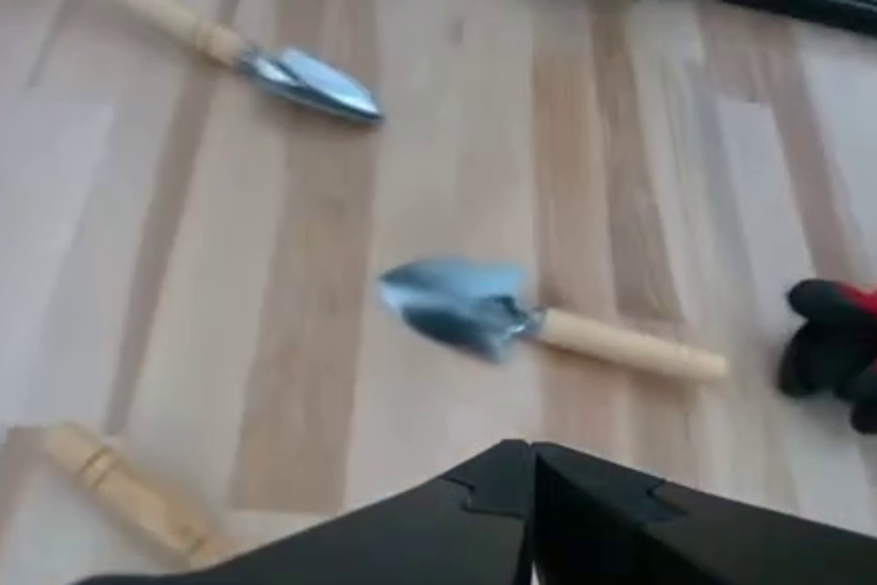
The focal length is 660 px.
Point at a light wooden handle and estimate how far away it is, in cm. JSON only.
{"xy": [574, 332], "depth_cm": 31.9}
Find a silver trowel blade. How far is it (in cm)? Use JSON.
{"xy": [452, 294], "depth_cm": 32.3}
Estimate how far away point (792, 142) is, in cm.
44.2
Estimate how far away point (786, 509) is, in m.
0.32
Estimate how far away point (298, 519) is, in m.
0.27
